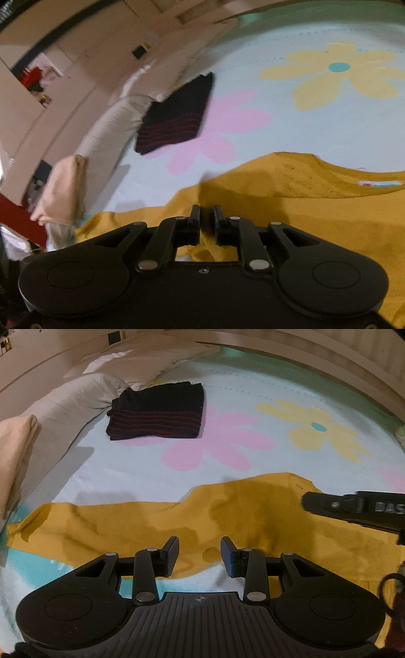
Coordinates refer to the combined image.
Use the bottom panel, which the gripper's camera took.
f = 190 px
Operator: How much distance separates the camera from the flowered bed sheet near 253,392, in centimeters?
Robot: Approx. 47.4 cm.
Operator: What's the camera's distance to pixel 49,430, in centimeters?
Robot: Approx. 26.5 cm.
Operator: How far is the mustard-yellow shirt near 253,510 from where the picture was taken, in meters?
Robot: Approx. 0.244 m.
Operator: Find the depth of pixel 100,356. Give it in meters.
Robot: Approx. 0.476 m.
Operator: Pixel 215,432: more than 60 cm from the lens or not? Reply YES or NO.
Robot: NO.
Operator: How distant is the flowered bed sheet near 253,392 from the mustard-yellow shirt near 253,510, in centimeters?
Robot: Approx. 40.8 cm.
